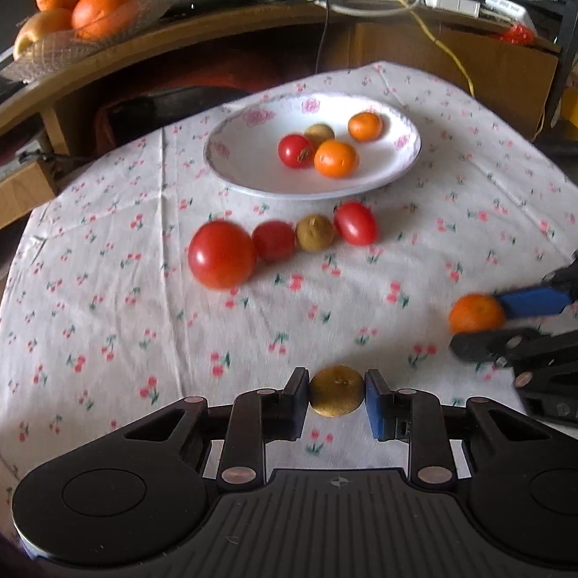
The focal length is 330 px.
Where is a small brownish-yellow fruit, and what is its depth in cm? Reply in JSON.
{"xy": [336, 390], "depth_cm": 14.0}
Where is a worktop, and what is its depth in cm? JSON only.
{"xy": [118, 311], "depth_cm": 19.3}
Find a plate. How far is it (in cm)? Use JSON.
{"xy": [233, 134], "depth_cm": 27.4}
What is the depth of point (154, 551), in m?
0.036
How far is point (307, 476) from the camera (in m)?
0.060
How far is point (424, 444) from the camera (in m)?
0.073
